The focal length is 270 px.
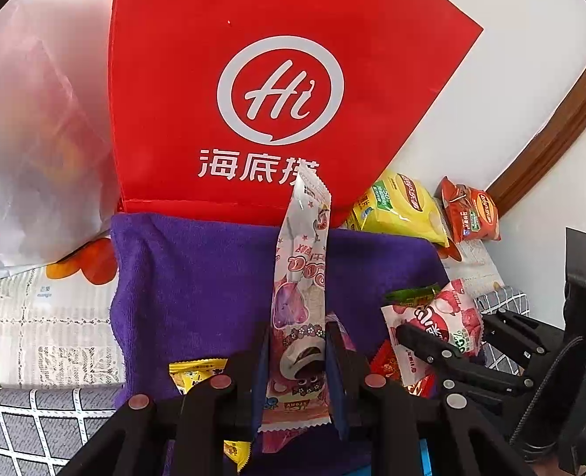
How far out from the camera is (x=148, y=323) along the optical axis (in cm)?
16.6

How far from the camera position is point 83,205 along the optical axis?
17.7 centimetres

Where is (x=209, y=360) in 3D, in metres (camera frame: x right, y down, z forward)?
(-0.059, 0.086, 0.170)

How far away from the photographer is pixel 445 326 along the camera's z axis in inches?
6.39

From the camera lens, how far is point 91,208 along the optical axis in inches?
7.38

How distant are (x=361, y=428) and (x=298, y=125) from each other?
18.2 centimetres

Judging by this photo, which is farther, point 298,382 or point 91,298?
point 91,298

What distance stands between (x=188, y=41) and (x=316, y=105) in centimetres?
9.5

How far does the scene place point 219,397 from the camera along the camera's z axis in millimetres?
65

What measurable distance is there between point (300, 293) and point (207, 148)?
130 mm

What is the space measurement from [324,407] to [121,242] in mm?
184

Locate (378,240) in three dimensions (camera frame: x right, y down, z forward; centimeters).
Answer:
(9.4, 0.2, 28.7)

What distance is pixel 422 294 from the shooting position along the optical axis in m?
0.226

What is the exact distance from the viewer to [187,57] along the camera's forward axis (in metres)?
0.122

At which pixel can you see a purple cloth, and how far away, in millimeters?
(195,272), 213 millimeters

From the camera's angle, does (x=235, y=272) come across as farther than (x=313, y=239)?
Yes

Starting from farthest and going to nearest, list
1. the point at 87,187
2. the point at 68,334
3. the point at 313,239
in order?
the point at 87,187 → the point at 68,334 → the point at 313,239

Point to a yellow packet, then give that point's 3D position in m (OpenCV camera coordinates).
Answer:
[195, 374], at (-0.065, 0.088, 0.154)

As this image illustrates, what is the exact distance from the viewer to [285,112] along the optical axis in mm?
172

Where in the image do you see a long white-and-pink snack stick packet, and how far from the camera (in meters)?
(301, 264), 0.113 meters

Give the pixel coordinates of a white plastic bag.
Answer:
[15,132]
